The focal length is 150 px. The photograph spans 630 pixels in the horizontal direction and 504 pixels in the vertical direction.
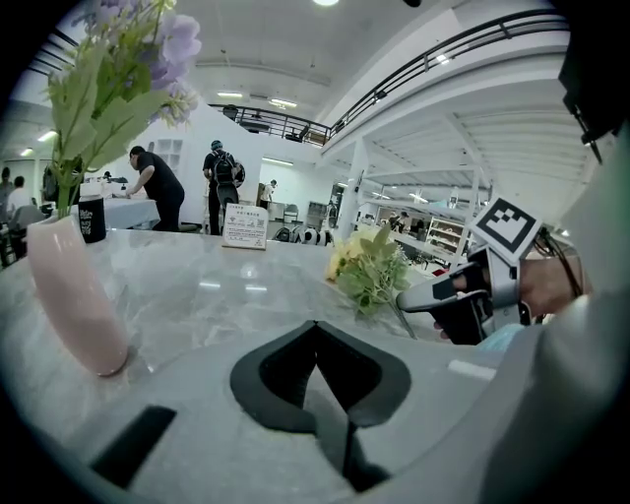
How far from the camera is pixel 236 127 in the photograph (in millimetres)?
2507

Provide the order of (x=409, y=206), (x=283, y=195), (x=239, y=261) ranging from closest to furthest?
(x=239, y=261) → (x=409, y=206) → (x=283, y=195)

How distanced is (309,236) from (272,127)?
401.1cm

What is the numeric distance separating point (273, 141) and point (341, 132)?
2.200 metres

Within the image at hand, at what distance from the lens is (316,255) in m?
0.457

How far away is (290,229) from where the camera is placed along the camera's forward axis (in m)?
2.769

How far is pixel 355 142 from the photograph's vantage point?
268.8cm

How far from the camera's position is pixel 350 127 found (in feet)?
8.575

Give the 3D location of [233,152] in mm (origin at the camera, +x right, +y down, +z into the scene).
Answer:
(-1752, -2058, 2659)

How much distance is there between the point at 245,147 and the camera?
274.9cm

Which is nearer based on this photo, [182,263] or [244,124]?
[182,263]

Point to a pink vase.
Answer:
[74,299]

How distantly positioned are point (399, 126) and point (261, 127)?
421.0 cm

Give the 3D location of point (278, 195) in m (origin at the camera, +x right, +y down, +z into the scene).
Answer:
(-1.388, -1.955, 5.344)

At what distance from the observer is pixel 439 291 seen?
0.441 ft

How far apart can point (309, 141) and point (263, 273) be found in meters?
5.718

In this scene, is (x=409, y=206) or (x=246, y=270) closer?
(x=246, y=270)

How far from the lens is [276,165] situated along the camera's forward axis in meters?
4.990
